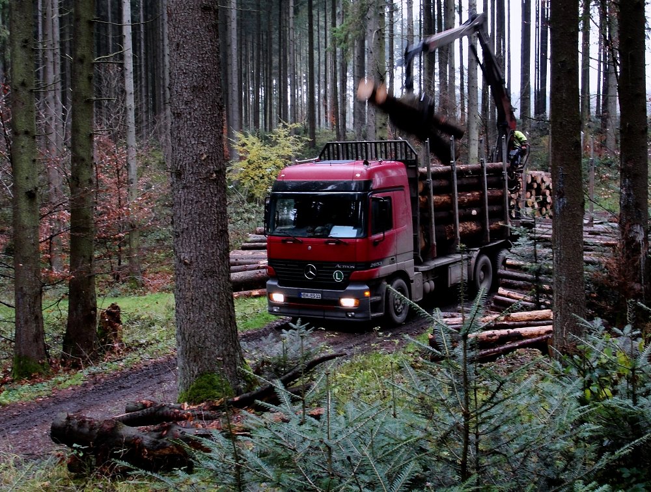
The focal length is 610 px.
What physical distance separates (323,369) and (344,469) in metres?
4.11

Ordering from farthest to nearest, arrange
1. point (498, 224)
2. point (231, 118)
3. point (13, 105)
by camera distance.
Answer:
point (231, 118)
point (498, 224)
point (13, 105)

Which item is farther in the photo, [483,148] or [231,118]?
[231,118]

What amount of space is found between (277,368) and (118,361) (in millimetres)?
5775

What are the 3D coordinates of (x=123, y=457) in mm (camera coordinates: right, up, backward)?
(-1732, -1810, -5230)

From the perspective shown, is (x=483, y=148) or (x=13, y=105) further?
(x=483, y=148)

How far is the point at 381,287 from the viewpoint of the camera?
40.1ft

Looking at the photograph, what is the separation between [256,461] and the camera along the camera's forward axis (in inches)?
111

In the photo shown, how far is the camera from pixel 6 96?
15.9m

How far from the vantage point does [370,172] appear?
457 inches

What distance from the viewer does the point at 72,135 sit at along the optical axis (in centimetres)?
1076

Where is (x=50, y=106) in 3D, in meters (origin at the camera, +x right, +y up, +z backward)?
(-9.57, 4.86, -21.25)

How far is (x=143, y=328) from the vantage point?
13.8 m

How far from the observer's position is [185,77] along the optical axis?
6.23 m

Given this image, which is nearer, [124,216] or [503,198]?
[503,198]

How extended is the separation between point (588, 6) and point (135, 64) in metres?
33.0

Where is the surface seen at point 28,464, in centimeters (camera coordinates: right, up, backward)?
(-266, -196, -548)

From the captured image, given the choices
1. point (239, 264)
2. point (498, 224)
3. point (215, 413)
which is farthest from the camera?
point (239, 264)

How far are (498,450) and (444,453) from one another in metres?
0.25

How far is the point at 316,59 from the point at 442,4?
124 ft

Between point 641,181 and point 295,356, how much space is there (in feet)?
17.5

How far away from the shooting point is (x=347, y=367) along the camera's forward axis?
9.23 meters

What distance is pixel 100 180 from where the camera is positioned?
63.1 feet
